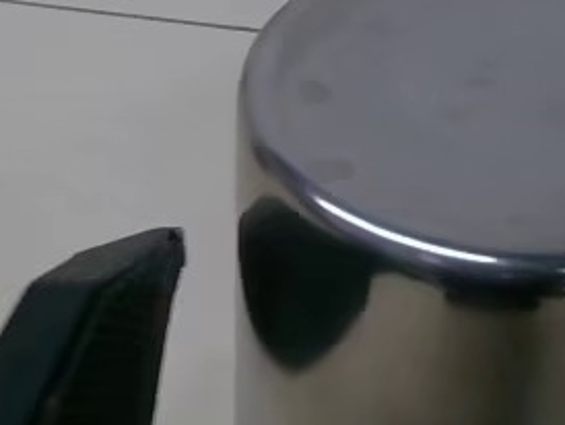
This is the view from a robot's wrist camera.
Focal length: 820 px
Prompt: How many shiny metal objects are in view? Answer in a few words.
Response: Just one

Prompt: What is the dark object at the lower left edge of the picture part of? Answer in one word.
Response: Gripper

Prompt: Is the gap between the camera and the cup at (491, 306) smaller than 10 centimetres? True or false?
Response: True

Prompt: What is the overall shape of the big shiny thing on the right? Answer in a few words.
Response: A cylinder with rounded edges

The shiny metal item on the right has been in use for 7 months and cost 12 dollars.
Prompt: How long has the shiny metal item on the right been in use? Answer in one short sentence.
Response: It has been in use for 7 months.

Prompt: Give me the depth of point (409, 407). [centimetres]
Response: Close to 7.3 centimetres.

Prompt: I'm wondering how far point (409, 407) is from the cup at (491, 306). [centimetres]
Response: Just about 1.4 centimetres.

